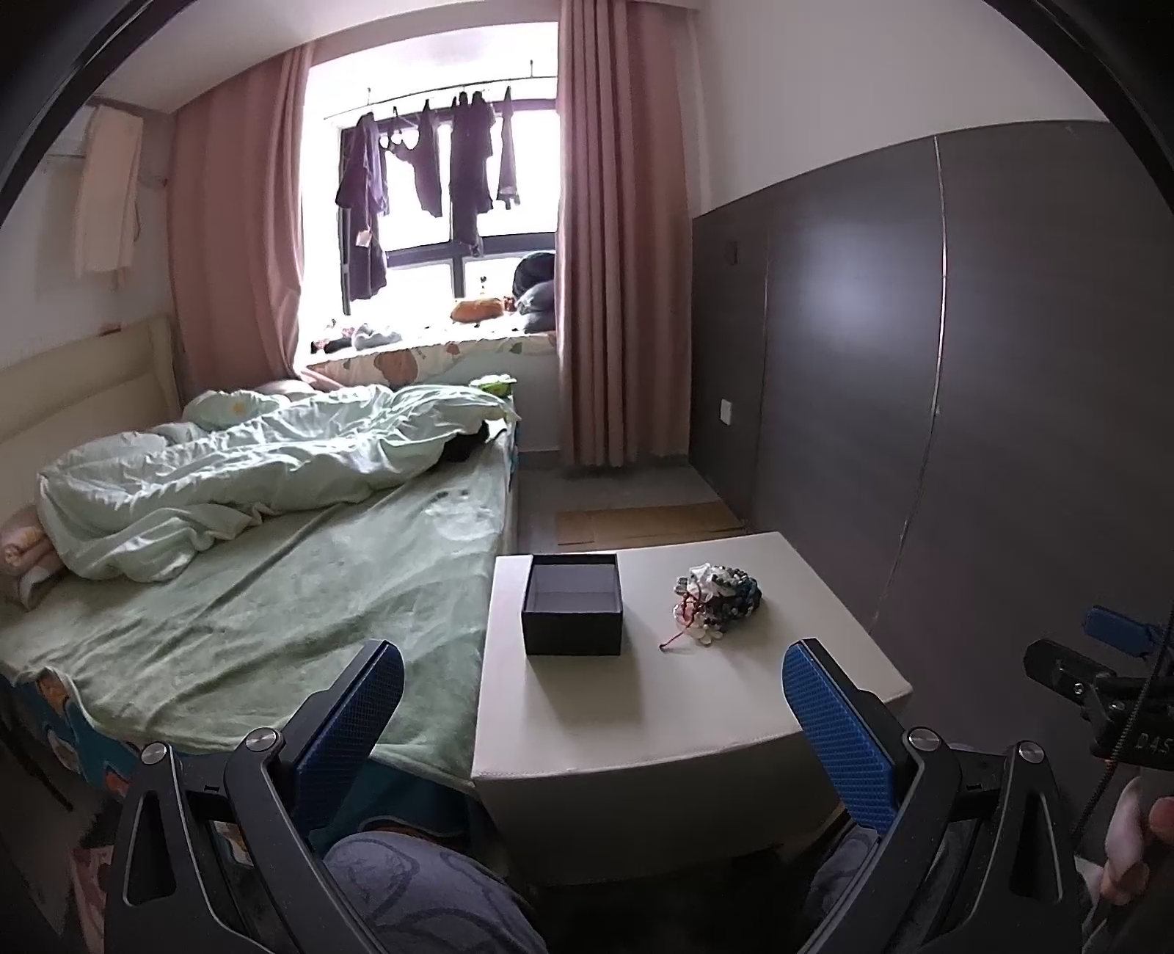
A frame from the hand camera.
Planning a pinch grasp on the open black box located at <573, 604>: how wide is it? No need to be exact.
10 centimetres
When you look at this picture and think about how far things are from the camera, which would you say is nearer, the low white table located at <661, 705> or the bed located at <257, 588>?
The low white table
